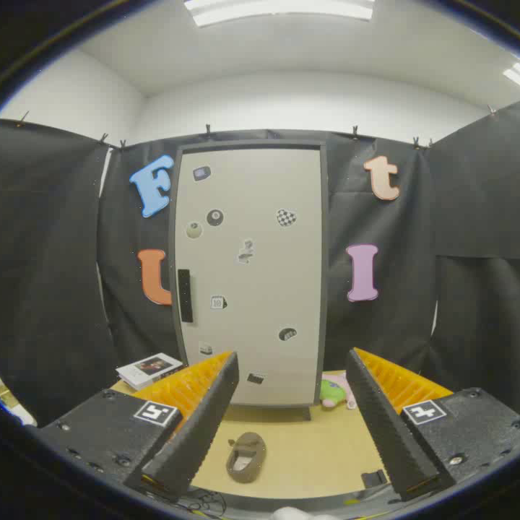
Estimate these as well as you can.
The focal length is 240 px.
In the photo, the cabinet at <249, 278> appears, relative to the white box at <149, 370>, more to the right.
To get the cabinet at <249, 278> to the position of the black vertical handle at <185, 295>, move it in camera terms 6.5 inches left, 2.0 inches down and 0.4 inches back.
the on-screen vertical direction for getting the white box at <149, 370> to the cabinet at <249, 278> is up
